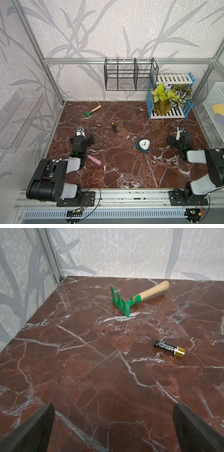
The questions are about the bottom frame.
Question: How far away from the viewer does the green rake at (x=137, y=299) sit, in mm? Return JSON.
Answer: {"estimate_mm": 302}

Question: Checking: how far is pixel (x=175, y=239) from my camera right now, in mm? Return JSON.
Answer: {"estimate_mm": 349}

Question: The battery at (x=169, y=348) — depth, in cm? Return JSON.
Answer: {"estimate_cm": 21.3}

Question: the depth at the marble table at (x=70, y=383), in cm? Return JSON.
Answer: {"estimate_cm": 19.6}

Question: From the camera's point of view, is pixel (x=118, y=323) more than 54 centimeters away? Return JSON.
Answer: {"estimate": false}

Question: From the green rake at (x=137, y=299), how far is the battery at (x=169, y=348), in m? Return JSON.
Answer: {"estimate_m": 0.142}

